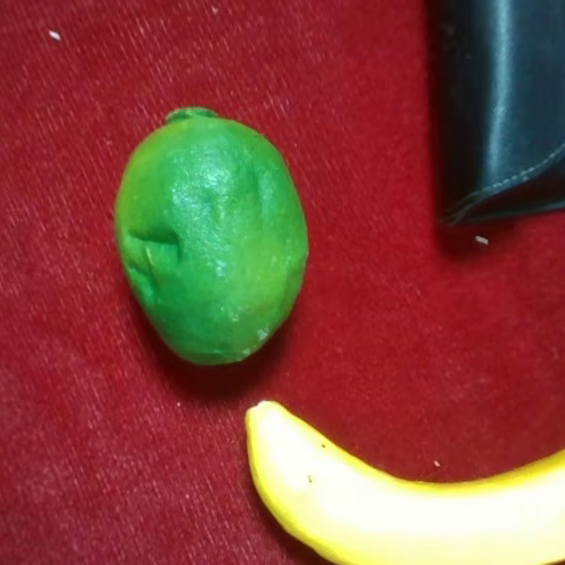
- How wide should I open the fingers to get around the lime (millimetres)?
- 60 mm
